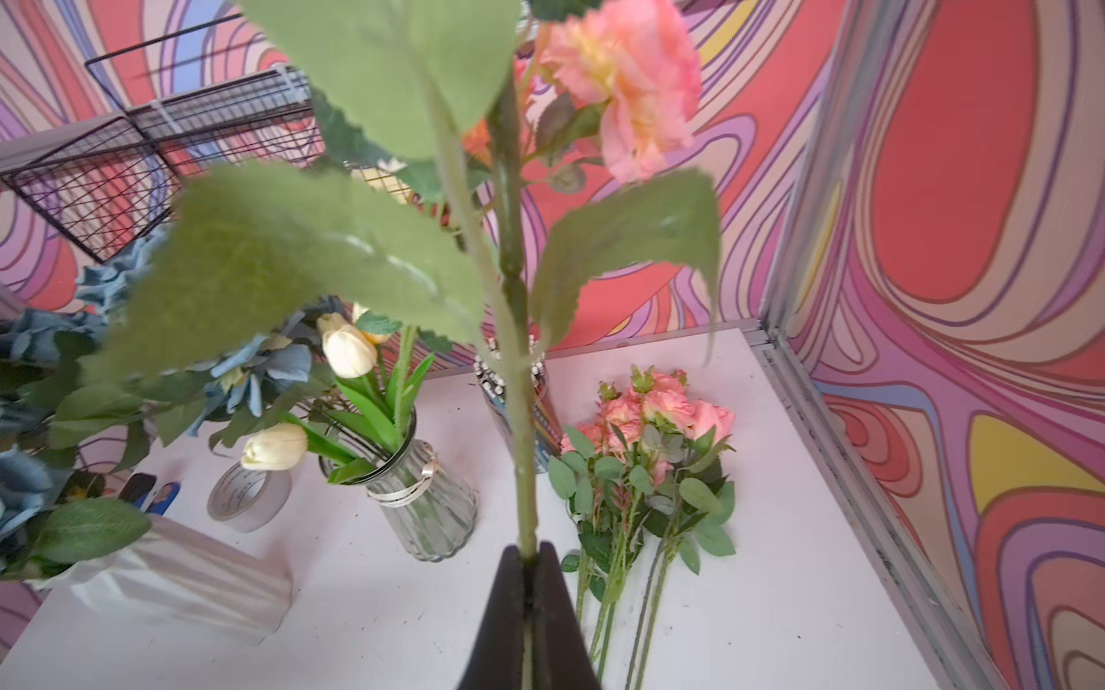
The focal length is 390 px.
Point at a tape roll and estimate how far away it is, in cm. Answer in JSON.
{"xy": [247, 497], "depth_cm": 58.7}
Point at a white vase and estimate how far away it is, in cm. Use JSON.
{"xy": [178, 576], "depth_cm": 38.6}
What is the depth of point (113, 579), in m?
0.350
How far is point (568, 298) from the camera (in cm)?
8.0
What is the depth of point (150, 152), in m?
0.485
